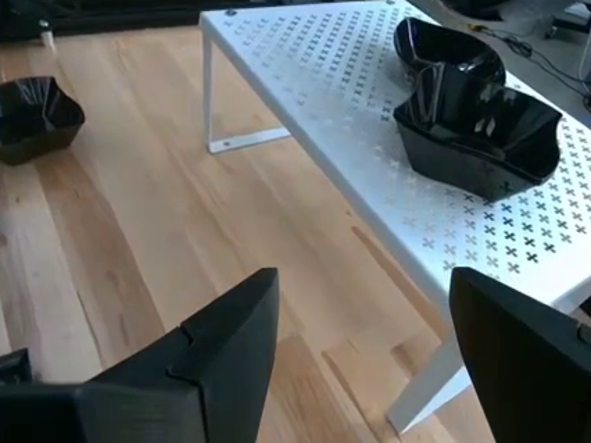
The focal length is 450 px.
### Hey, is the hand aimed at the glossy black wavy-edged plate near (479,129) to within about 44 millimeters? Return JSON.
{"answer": false}

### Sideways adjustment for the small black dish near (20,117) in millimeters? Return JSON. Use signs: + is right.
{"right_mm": -295}

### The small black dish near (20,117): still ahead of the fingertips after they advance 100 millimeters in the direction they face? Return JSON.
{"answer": true}

